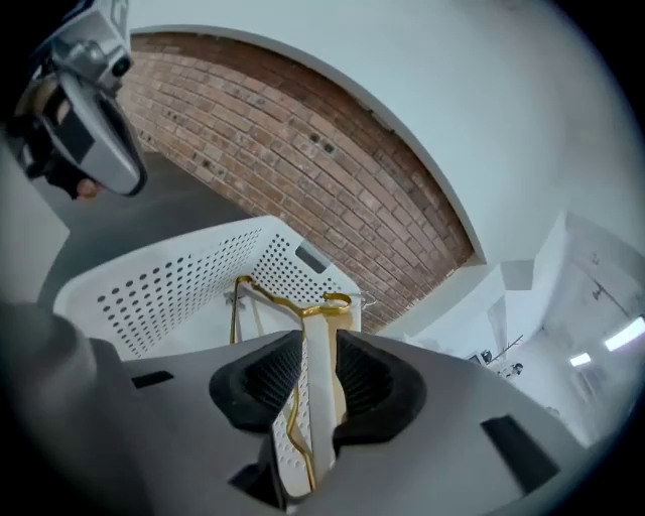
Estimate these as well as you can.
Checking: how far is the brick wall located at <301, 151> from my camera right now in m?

0.562

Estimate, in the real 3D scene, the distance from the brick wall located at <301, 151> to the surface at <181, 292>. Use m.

0.635

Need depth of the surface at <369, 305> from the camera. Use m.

0.971

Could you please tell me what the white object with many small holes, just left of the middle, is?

A plastic basket

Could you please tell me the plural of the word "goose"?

Geese

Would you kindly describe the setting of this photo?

It looks like an indoor space with pale walls and bright lights on the right.

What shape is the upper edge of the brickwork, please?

A curved arch

